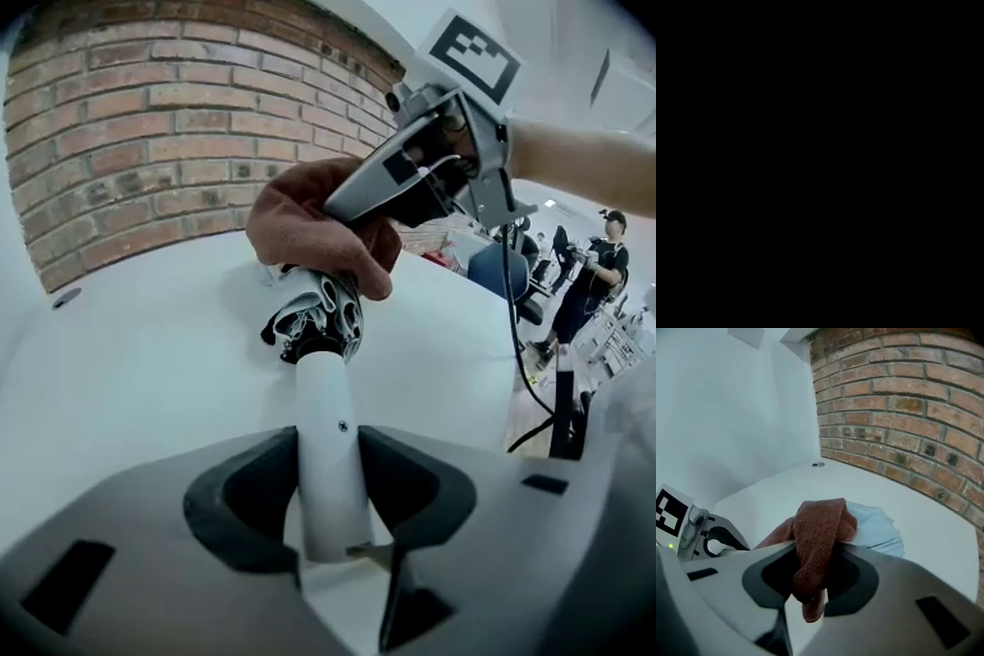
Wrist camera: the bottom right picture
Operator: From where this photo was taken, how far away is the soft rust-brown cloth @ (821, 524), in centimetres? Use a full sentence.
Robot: The camera sees the soft rust-brown cloth @ (821, 524) at a depth of 9.0 centimetres.
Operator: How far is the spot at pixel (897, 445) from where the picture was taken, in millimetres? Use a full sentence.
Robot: From the viewpoint of this photo, the spot at pixel (897, 445) is 296 millimetres away.
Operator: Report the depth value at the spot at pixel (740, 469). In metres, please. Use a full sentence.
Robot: Relative to the camera, the spot at pixel (740, 469) sits at a depth of 0.386 metres.
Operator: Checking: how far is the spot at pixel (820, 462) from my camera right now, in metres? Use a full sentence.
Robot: Relative to the camera, the spot at pixel (820, 462) sits at a depth of 0.549 metres.
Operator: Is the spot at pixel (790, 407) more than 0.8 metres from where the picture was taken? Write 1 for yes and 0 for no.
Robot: 0
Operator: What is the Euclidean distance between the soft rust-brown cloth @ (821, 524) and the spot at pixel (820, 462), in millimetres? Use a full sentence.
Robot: The Euclidean distance from the soft rust-brown cloth @ (821, 524) to the spot at pixel (820, 462) measures 497 millimetres.
